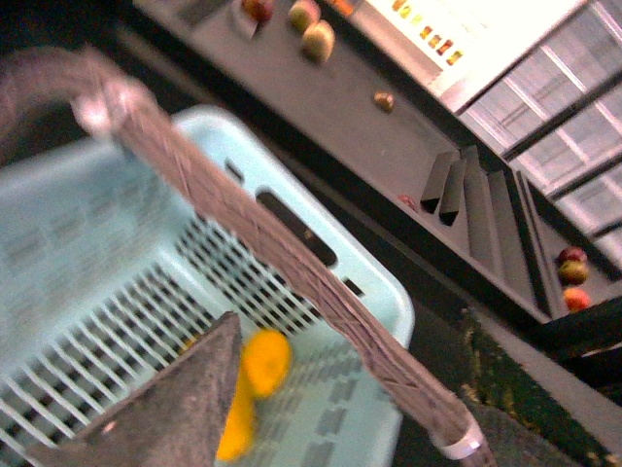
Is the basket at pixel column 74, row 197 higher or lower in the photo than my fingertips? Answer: Higher
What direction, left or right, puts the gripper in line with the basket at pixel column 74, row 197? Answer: Left
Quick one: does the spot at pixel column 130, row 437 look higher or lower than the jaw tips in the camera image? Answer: Lower
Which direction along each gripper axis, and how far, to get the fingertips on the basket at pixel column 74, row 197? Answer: 6.0 inches to the left / 1.0 inches down / 5.4 inches forward
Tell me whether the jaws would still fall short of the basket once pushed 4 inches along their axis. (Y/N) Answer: Y
